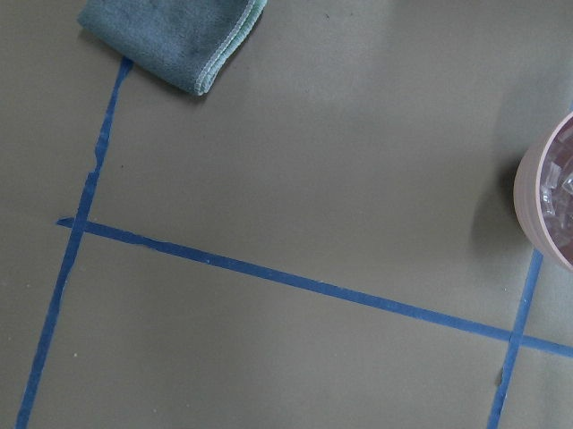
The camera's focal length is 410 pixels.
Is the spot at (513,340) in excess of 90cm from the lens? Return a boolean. false
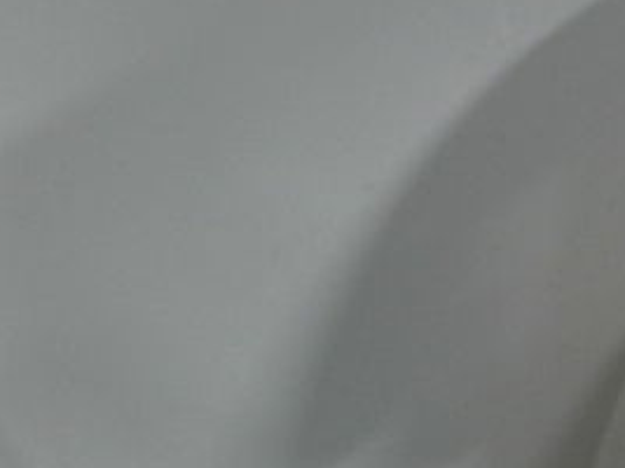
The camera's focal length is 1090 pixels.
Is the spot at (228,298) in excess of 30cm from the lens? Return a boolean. false
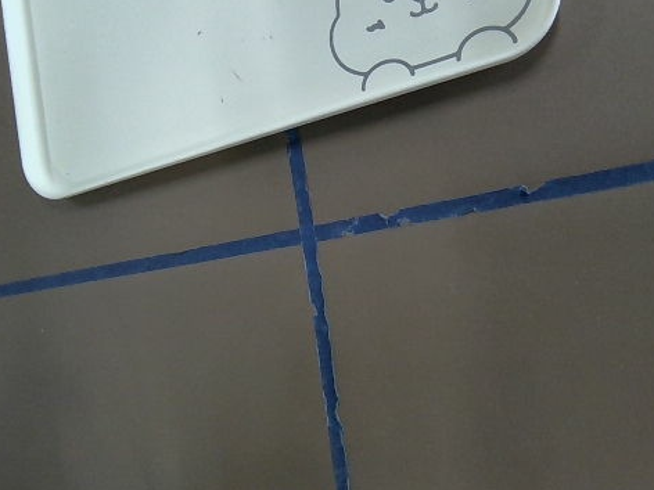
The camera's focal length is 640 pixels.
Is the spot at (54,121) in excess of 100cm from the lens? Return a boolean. false
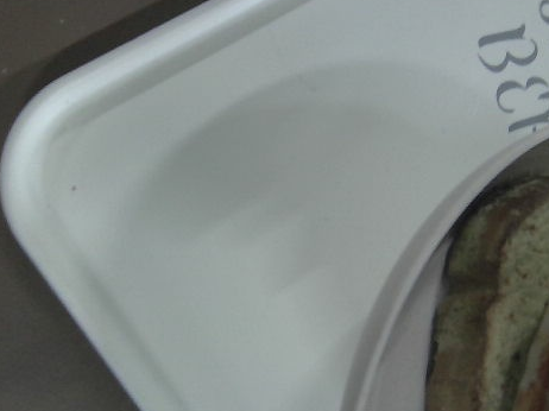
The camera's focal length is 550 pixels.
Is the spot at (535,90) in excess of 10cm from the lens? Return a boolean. true
